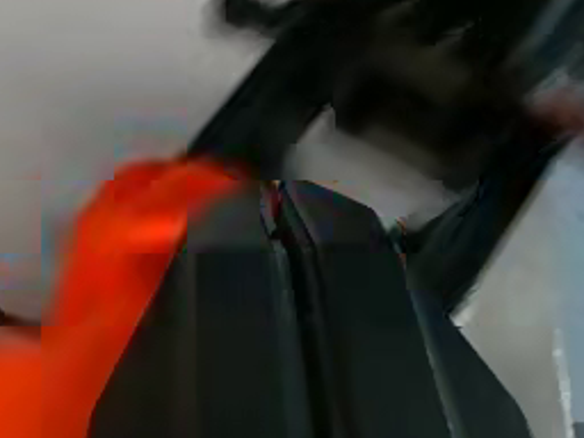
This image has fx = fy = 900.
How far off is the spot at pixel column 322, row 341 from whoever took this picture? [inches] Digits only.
2.7

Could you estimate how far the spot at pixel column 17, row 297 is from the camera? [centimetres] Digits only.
19.6

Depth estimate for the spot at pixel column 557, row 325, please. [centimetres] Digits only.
25.9

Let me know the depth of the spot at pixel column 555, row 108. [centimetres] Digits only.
15.1

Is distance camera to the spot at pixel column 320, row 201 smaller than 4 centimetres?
nope

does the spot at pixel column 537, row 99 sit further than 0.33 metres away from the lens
nope

